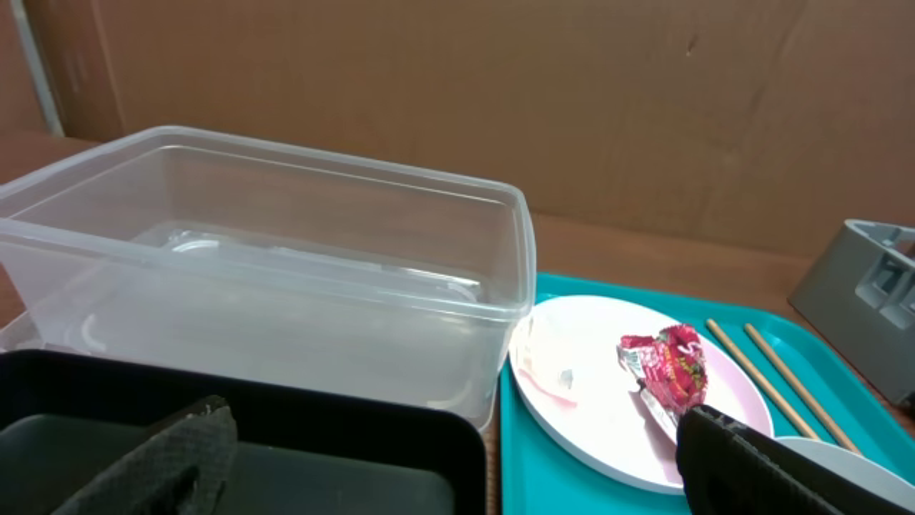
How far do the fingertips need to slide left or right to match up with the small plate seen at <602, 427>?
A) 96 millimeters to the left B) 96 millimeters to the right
B
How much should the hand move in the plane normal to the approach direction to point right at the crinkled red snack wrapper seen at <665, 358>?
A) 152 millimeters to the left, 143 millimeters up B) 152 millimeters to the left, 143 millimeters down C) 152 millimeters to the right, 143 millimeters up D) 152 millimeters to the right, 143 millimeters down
D
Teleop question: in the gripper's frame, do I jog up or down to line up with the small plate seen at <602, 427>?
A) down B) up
A
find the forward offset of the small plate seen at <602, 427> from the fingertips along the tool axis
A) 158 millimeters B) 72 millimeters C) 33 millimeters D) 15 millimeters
A
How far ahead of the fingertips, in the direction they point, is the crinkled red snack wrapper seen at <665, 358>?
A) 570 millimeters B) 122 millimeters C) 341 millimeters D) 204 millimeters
D
